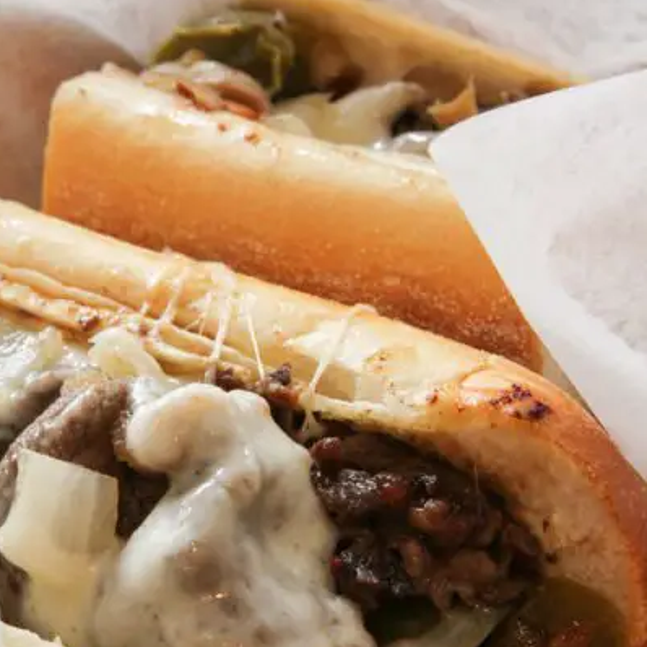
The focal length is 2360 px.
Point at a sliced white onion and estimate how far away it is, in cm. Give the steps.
Location: (60, 542)
Edge pixels: (57, 460), (69, 646)
Size in the image = √((69 − 57)² + (646 − 460)²) = 186 px
Physical size ≈ 3.1 cm
Depth = focal length × physical size / size in the image = 2360 × 3.1 / 186 = 39.3 cm
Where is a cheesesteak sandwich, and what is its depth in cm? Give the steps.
Location: (298, 153)
Edge pixels: (59, 95), (459, 207)
Size in the image = √((459 − 59)² + (207 − 95)²) = 415 px
Physical size ≈ 8.7 cm
Depth = focal length × physical size / size in the image = 2360 × 8.7 / 415 = 49.5 cm
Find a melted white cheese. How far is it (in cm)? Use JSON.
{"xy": [228, 560], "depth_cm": 38.2}
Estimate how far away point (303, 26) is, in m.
0.554
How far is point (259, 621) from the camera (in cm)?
38.0
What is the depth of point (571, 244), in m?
0.412
